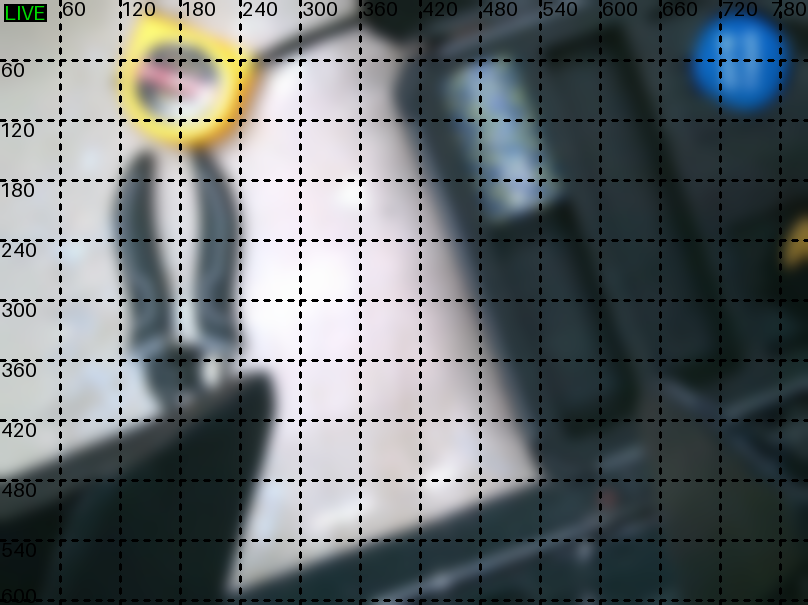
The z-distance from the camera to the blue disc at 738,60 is 31.1 cm.
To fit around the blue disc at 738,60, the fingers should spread 4.9 cm.
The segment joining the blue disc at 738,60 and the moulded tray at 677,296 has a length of 12.1 cm.
